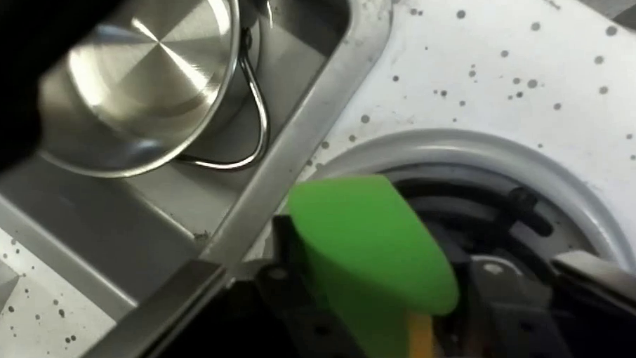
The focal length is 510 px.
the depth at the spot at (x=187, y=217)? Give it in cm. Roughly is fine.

Depth: 24 cm.

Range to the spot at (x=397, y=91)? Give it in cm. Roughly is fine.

About 19 cm from the camera.

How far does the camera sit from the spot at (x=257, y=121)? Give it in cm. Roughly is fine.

I'd estimate 22 cm.

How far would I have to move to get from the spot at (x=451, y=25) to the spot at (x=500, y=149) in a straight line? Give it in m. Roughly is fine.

Straight line: 0.05 m.

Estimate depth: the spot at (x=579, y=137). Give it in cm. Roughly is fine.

Close to 18 cm.

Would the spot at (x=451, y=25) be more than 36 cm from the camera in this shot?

no

